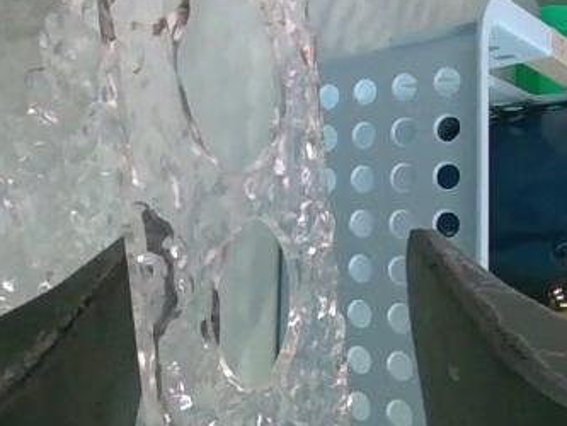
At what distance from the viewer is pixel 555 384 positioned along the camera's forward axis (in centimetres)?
7.5

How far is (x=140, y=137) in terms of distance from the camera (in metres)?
0.111

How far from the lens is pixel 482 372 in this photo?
94mm

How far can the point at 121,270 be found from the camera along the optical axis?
12.1 centimetres

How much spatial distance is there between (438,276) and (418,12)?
0.265 meters

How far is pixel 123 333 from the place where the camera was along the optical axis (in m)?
0.121

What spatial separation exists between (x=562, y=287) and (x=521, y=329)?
22.2cm

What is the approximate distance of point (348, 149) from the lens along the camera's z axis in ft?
0.825

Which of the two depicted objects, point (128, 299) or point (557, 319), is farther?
point (128, 299)

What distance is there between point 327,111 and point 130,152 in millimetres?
155

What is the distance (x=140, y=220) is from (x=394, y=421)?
14.9 cm

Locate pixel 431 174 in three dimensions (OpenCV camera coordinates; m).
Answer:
(0.046, -0.012, 0.229)

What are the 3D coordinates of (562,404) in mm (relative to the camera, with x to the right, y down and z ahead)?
(25, 17, 68)

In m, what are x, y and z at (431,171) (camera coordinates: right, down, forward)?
(0.046, -0.013, 0.229)

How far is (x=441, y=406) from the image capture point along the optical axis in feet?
0.392

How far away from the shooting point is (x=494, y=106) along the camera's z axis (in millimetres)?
348

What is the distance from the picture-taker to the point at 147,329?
114mm

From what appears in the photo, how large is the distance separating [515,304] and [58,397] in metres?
0.061

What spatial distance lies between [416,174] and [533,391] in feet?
0.532
